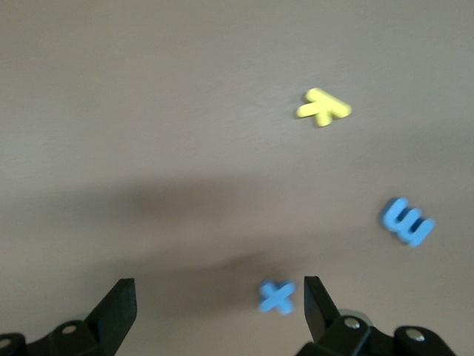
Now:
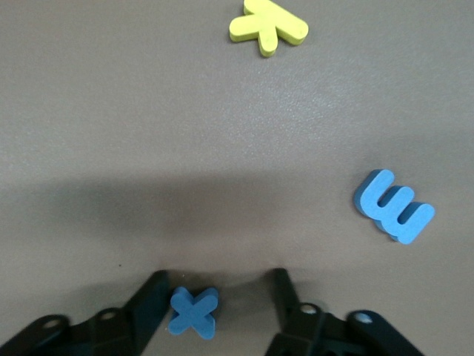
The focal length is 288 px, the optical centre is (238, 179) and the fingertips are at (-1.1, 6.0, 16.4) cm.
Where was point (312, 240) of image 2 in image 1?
[350, 245]
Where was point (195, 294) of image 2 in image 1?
[277, 283]
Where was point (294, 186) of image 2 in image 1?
[337, 208]
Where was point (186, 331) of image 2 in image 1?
[270, 309]
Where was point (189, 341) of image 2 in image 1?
[271, 316]
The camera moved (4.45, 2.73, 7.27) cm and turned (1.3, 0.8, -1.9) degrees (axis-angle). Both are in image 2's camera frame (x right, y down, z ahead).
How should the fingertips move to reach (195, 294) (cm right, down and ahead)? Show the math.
In image 1: (277, 283)
Lens distortion: small
Without the rotation = (277, 283) rotated by (-1.3, -0.8, 1.9) degrees = (270, 291)
Parallax in x = 270 - 195 = 75 px
Pixels from centre = 270 - 238 = 32 px
Depth = (focal length · move right - pixels from centre · move ahead) / parallax = (288 · 4.45 - 32 · 7.27) / 75 = (1281.6 - 232.64) / 75 = 1048.96 / 75 = 14.0 cm
Right of the camera = (x - centre x) · depth / focal length = (195 - 238) · 14.0 / 288 = -2.1 cm
Down from the camera = (y - centre y) · depth / focal length = (294 - 179) · 14.0 / 288 = 5.6 cm
From the fingertips = (right, down, depth) - fingertips = (-2.1, 5.6, 14.0) - (-1.1, 6.0, 16.4) = (-1.0, -0.4, -2.4) cm
Between the fingers? yes
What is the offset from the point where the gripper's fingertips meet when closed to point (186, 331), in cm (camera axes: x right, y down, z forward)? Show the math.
In image 1: (270, 309)
Lens distortion: small
Without the rotation = (270, 309) rotated by (-1.3, -0.8, 1.9) degrees = (262, 318)
Parallax in x = 262 - 186 = 76 px
Pixels from centre = 262 - 238 = 24 px
Depth = (focal length · move right - pixels from centre · move ahead) / parallax = (288 · 4.45 - 24 · 7.27) / 76 = (1281.6 - 174.48) / 76 = 1107.12 / 76 = 14.6 cm
Right of the camera = (x - centre x) · depth / focal length = (186 - 238) · 14.6 / 288 = -2.6 cm
Down from the camera = (y - centre y) · depth / focal length = (331 - 179) · 14.6 / 288 = 7.7 cm
From the fingertips = (right, down, depth) - fingertips = (-2.6, 7.7, 14.6) - (-1.1, 6.0, 16.4) = (-1.5, 1.7, -1.8) cm
Between the fingers? maybe
